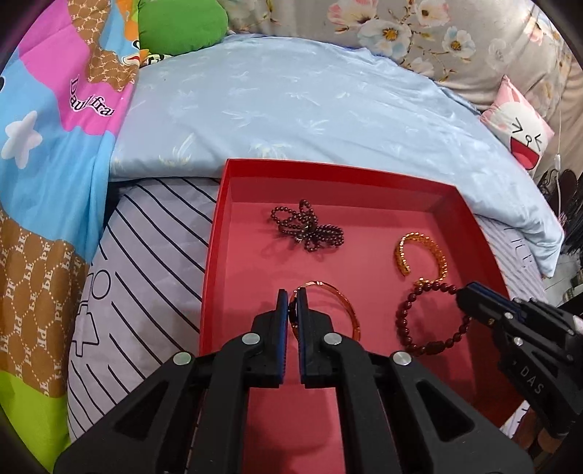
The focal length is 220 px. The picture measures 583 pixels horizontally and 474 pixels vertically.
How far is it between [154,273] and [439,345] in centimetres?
23.5

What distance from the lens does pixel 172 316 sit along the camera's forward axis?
5.33 inches

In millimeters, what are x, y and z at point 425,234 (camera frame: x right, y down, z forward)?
(145, -2, 212)

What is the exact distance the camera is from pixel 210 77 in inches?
11.73

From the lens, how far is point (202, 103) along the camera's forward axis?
23.0 centimetres

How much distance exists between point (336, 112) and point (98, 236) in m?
0.32

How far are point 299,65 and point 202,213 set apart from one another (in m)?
0.43

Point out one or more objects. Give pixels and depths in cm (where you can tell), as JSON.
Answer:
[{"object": "dark red bead bracelet", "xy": [405, 321]}, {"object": "tangled dark bead chain", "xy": [310, 230]}, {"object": "thin gold bangle", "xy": [348, 306]}, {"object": "red tray", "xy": [219, 204], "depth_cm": 13.5}, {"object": "pale blue duvet", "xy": [310, 109], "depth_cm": 25.6}, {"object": "gold textured cuff", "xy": [405, 255], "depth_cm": 19.2}]

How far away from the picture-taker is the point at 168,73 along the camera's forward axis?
12.34 inches

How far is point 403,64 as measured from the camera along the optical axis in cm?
66.4

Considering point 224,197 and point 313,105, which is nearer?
point 224,197

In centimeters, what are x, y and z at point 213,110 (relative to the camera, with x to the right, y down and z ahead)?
(-9.1, -14.8, 22.1)

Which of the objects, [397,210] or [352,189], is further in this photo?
[397,210]

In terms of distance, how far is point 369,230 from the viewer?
0.20 metres

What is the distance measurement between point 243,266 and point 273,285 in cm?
2.7

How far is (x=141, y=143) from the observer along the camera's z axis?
0.18 m

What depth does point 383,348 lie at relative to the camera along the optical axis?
0.14 metres

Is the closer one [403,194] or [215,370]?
[215,370]
